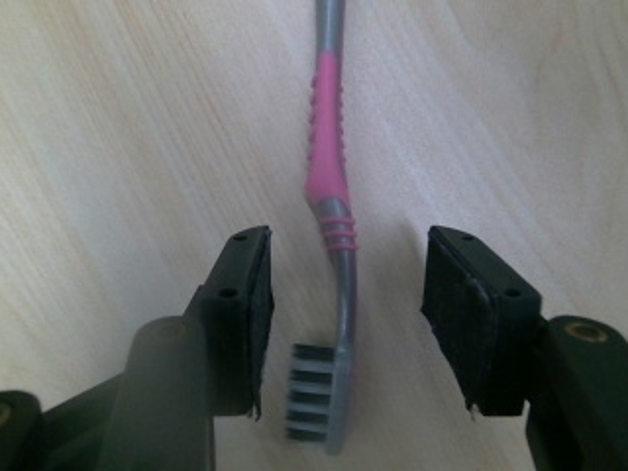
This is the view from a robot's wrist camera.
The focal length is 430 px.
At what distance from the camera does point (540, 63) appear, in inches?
About 4.7in from the camera.

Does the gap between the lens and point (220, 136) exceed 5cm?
Yes.

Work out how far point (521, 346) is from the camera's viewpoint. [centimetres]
Depth: 7.0cm.

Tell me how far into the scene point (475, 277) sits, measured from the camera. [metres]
That's 0.075m.

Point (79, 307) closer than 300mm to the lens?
Yes.

